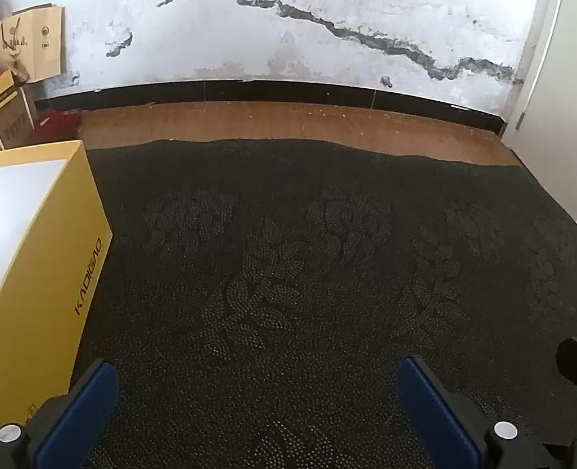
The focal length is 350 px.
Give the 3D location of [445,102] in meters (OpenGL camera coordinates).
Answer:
(0.806, 0.681, -1.543)

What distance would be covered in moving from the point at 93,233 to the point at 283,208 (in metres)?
0.18

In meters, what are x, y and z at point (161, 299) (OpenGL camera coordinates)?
(-0.100, -0.051, -0.257)

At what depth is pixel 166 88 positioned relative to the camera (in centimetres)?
138.6

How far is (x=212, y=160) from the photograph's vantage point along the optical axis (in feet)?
1.29

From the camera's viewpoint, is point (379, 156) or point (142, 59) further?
point (142, 59)

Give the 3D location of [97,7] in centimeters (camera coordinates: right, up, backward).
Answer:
(-76.0, 98.2, -104.8)

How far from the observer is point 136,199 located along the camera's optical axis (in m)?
0.34

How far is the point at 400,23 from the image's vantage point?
49.92 inches

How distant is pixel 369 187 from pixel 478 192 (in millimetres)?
172

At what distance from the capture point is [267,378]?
22.3 centimetres

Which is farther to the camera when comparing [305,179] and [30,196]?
[305,179]

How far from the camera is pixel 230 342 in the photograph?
0.24 meters

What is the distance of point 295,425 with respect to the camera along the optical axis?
201 mm

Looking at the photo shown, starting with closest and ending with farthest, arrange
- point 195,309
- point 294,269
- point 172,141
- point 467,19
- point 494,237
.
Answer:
point 195,309, point 294,269, point 494,237, point 172,141, point 467,19

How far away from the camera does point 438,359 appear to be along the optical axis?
0.25m

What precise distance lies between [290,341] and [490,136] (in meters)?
1.89

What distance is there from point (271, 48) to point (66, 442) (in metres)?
1.53

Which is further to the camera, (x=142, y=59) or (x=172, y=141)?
(x=142, y=59)

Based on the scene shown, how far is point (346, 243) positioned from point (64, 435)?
0.28m

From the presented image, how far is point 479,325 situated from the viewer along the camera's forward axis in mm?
272

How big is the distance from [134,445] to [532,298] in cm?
39.1

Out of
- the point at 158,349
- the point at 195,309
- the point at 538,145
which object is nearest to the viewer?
the point at 158,349
